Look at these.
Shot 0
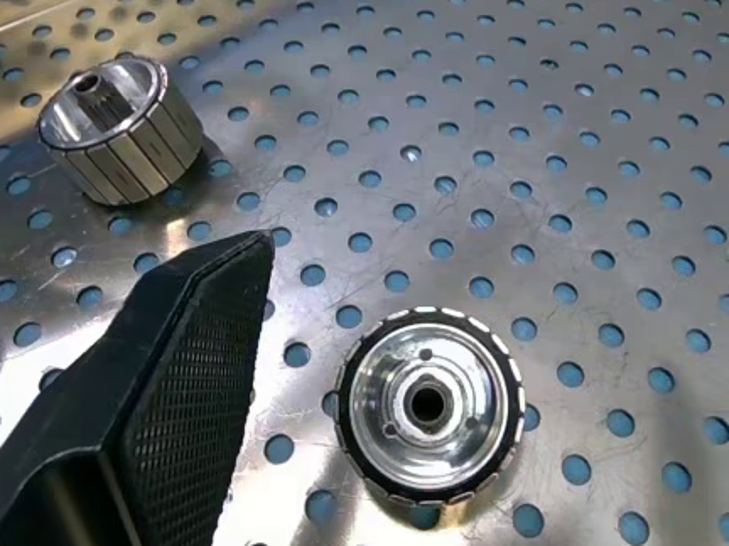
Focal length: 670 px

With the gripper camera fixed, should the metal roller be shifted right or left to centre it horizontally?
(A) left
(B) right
B
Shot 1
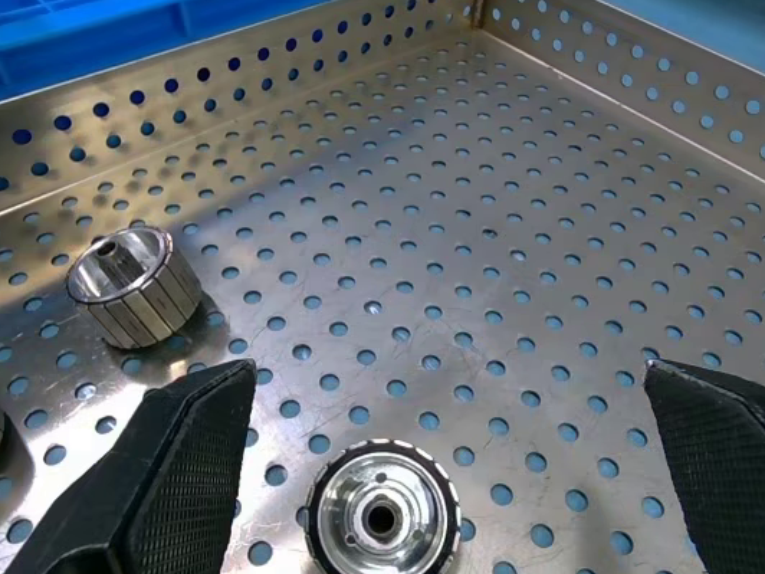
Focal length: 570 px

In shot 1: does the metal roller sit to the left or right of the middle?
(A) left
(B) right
A
